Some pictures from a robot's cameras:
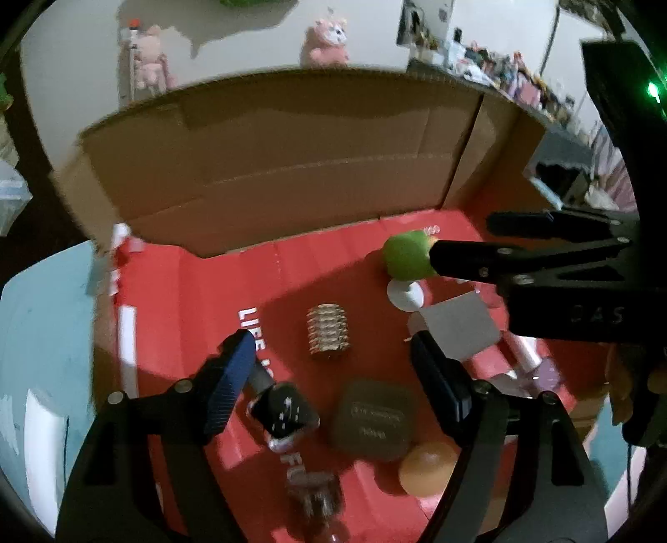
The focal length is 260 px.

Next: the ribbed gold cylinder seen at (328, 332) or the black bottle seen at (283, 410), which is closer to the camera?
The black bottle.
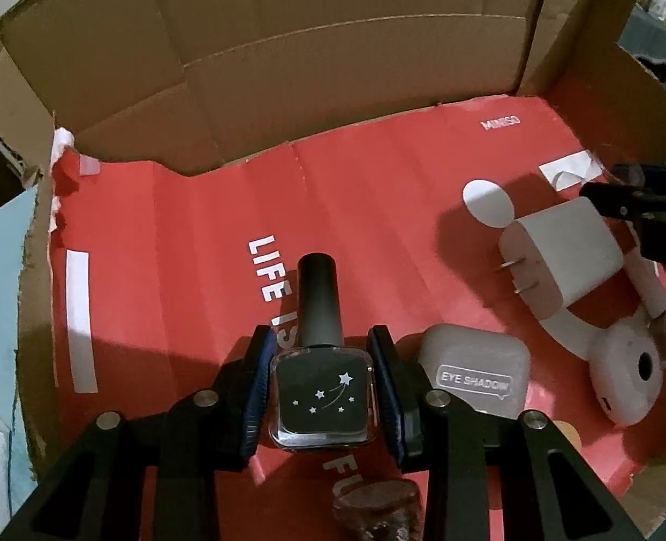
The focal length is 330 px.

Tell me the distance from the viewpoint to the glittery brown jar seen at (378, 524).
0.082 m.
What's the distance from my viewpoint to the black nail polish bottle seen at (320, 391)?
0.099 m.
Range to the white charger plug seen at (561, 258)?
0.118 m.
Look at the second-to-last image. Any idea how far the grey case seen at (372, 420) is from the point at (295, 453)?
0.052 m.
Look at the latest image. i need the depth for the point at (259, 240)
0.156 m.
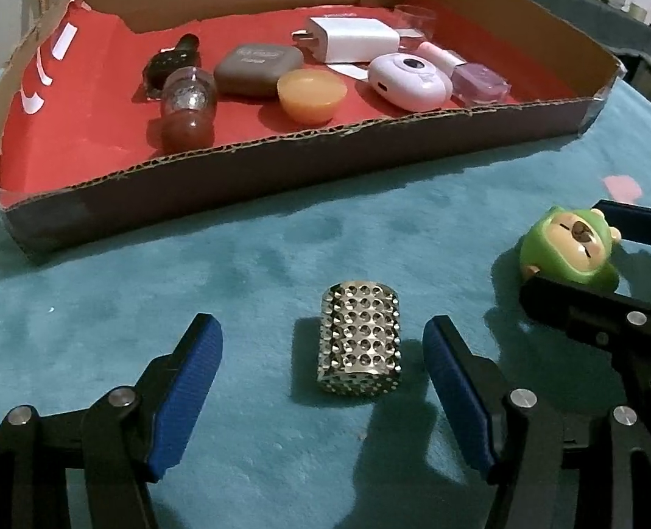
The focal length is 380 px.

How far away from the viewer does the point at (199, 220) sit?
0.151 m.
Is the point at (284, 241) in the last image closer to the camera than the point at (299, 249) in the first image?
Yep.
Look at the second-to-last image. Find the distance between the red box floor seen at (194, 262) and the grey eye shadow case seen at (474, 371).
0.128 m.
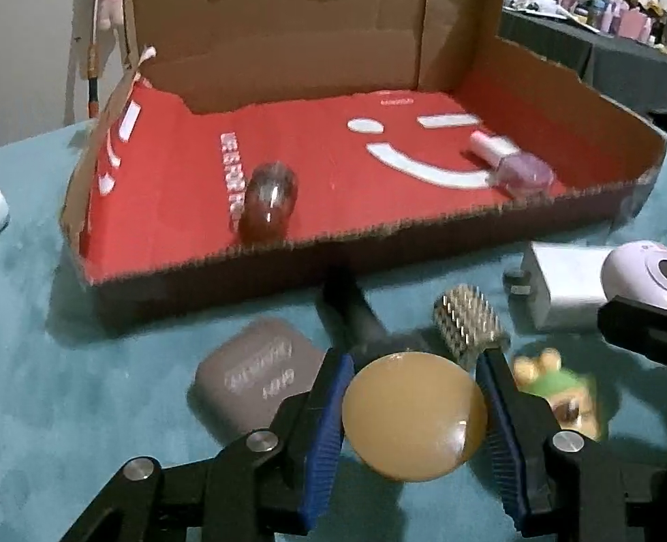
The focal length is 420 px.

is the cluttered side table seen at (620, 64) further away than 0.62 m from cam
Yep.
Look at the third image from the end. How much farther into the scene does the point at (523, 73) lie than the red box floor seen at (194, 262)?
0.030 m.
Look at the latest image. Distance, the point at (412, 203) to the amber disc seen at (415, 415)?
0.183 m.
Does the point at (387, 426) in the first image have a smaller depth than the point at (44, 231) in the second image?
Nope.
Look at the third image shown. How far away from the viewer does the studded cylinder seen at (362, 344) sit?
0.107 m.
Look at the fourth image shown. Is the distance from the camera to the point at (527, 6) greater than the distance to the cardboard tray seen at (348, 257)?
Yep.
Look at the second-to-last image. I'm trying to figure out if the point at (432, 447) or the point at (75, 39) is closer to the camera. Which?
The point at (432, 447).
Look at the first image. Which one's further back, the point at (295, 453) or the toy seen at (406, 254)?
The toy seen at (406, 254).
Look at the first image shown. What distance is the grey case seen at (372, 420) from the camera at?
0.123 m.
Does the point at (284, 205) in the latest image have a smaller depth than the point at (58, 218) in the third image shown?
Nope.
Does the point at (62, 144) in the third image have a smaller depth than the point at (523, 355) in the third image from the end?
Nope.
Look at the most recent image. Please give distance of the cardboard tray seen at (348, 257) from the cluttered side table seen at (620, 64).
1.105 m.
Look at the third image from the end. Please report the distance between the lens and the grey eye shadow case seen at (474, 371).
0.107 m.
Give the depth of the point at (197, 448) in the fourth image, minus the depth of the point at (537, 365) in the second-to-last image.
0.023 m.
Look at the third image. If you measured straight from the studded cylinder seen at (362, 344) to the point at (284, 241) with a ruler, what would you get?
0.060 m.
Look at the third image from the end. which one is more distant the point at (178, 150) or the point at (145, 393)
The point at (178, 150).
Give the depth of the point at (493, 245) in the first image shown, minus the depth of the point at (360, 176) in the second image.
-0.069 m.
